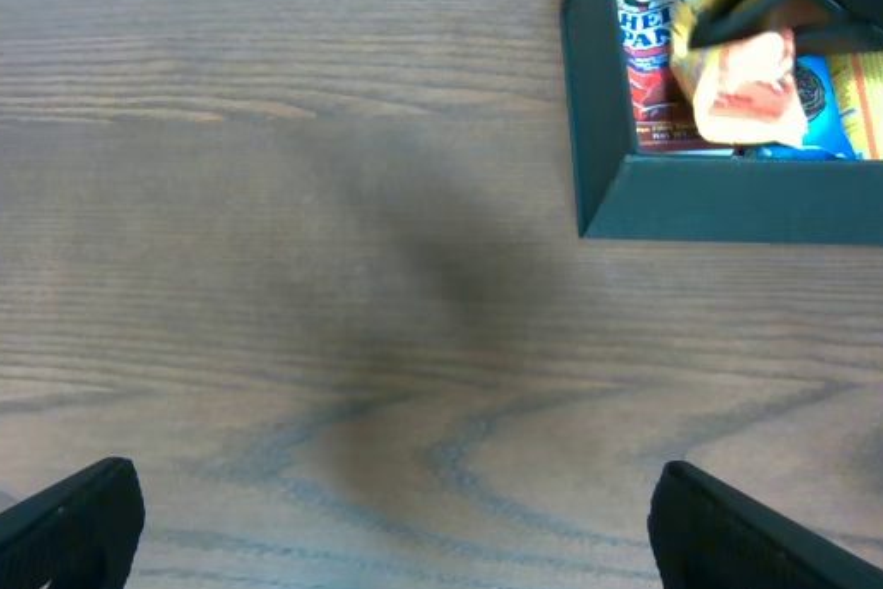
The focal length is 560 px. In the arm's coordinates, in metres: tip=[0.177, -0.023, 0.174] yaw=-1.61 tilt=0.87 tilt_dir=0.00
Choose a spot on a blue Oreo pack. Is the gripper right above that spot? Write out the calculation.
Blue Oreo pack: at (825, 141)
Going straight down, the gripper lands at: (403, 519)
Error right in the picture ≈ 0.199 m
Error up in the picture ≈ 0.164 m
Picture right, in the arm's axes = (cos(yaw), sin(yaw)) = (cos(-1.61), sin(-1.61)) = (-0.039, -0.999)
Picture up, in the arm's axes = (-sin(yaw), cos(yaw)) = (0.999, -0.039)
Move = error right * picture right + error up * picture up = 0.199 * (-0.039, -0.999) + 0.164 * (0.999, -0.039) = (0.156, -0.205) m
Target = tip + move = (0.177, -0.023) + (0.156, -0.205) = (0.333, -0.228) m
Length of the move = sqrt(0.156^2 + (-0.205)^2) = 0.258 m
Lined up (within 0.02 m)? 0.258 >= 0.02, so no
